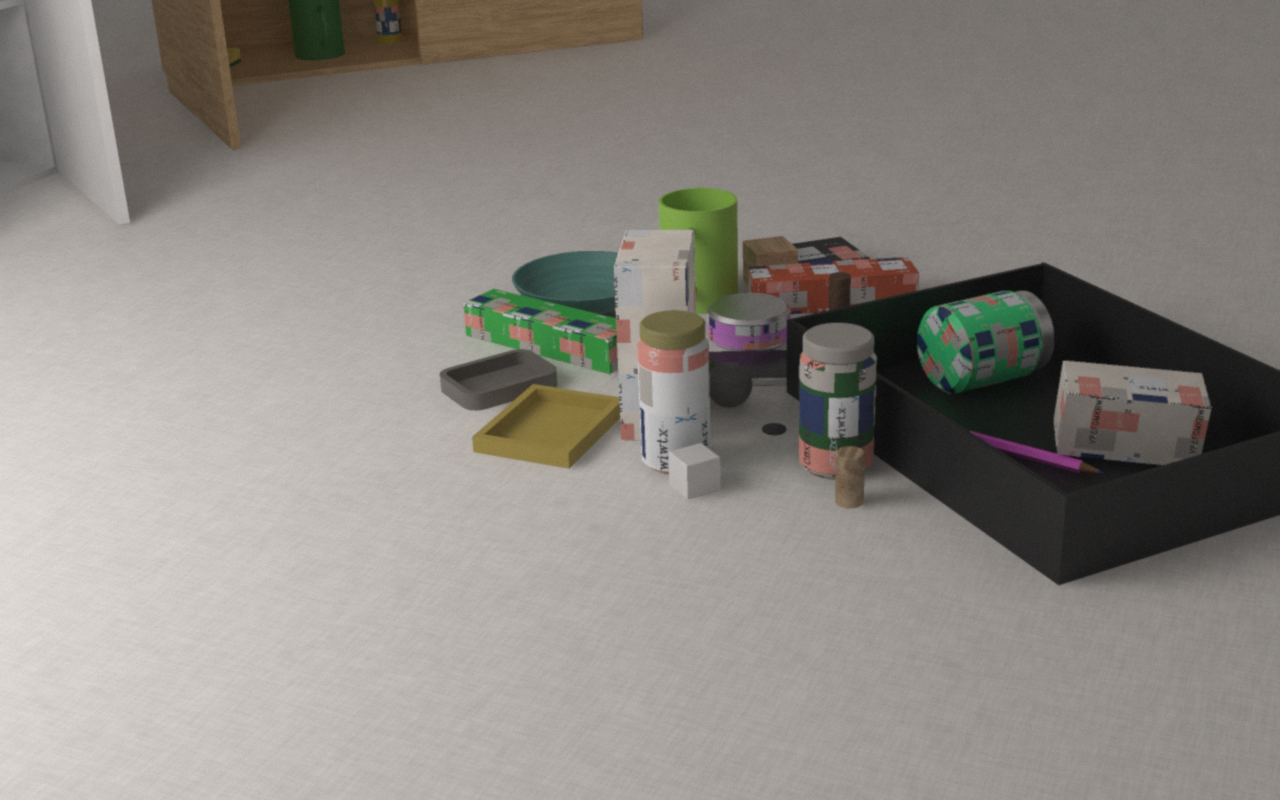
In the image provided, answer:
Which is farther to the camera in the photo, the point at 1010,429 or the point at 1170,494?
the point at 1010,429

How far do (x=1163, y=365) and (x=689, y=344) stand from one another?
1.529ft

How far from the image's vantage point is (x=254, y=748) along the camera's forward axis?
1052mm

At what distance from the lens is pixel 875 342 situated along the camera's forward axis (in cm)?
154.8

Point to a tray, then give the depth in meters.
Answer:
(496, 379), 1.572 meters

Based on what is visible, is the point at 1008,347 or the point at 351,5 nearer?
the point at 1008,347

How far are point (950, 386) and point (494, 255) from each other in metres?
0.645

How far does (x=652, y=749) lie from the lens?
1.037m

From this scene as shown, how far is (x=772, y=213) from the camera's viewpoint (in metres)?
2.018

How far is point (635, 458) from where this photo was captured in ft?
4.639

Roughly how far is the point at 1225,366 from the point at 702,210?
1.940ft

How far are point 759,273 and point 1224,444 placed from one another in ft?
1.727

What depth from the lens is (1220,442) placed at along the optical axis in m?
1.397

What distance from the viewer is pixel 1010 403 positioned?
1.483 metres

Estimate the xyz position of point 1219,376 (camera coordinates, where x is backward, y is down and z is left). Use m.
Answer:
(-1.417, -0.021, -0.512)

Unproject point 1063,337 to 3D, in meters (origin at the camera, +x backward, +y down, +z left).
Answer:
(-1.603, -0.062, -0.423)

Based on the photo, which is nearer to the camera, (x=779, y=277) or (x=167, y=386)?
(x=167, y=386)

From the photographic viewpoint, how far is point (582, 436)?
4.665 ft
